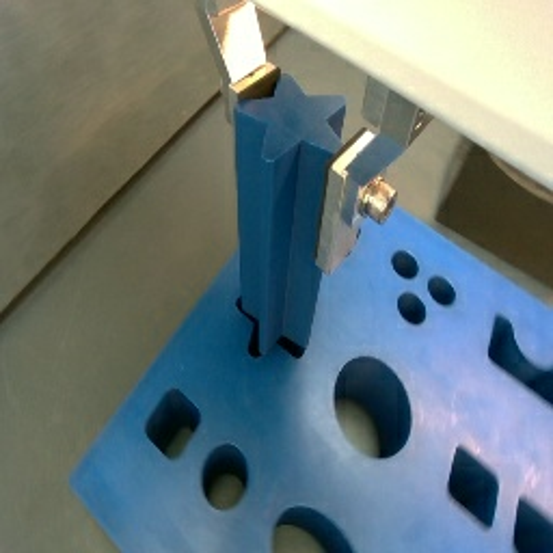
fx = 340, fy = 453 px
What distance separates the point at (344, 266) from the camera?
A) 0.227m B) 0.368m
A)
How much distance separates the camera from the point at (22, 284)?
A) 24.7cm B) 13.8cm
A)
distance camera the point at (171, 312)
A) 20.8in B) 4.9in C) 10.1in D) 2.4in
C)
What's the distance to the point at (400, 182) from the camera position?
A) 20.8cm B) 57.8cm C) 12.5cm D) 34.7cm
D)
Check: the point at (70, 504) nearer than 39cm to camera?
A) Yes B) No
A)
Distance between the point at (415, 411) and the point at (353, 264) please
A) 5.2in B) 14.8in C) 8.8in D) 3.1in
D)
